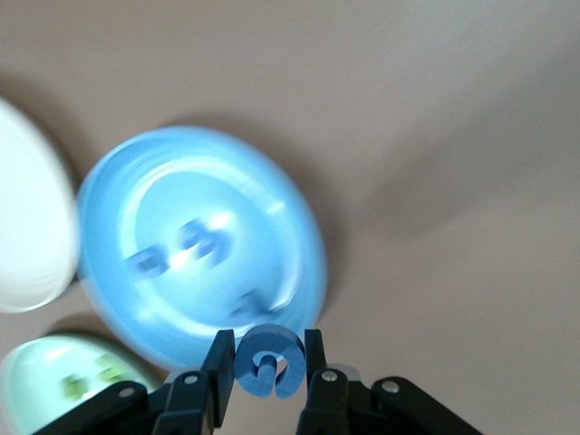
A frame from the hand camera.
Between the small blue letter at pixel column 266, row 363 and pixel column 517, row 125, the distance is 19.1 centimetres.
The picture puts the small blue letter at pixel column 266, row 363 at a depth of 14.7 centimetres.
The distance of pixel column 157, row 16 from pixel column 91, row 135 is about 10.1 centimetres.
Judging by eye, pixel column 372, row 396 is 10.8 centimetres from the camera.
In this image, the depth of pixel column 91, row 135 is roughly 26.4 centimetres.
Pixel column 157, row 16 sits 22.7 centimetres from the camera.
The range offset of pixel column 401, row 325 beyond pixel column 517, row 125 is 5.4 centimetres.
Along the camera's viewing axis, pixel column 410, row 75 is 20.7 centimetres out.
